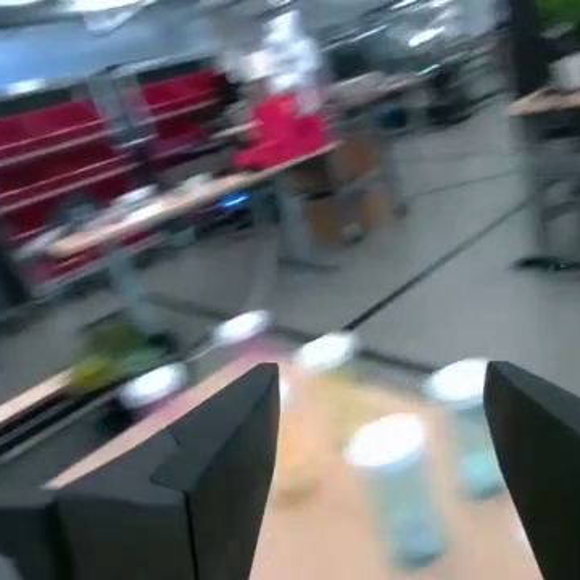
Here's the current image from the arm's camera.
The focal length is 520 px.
<question>What move in the plane at right angles to the fingers makes the tool tip face the white bottle cap seen at 455,384 head-on (cm)? Answer in JSON. Count right and down as positive.</question>
<answer>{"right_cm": 4.3, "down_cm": 6.1}</answer>
<question>Quick check: fingertips to the white bottle cap seen at 455,384, along the approach axis, how far (cm)? Answer in JSON.</question>
<answer>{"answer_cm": 10.3}</answer>
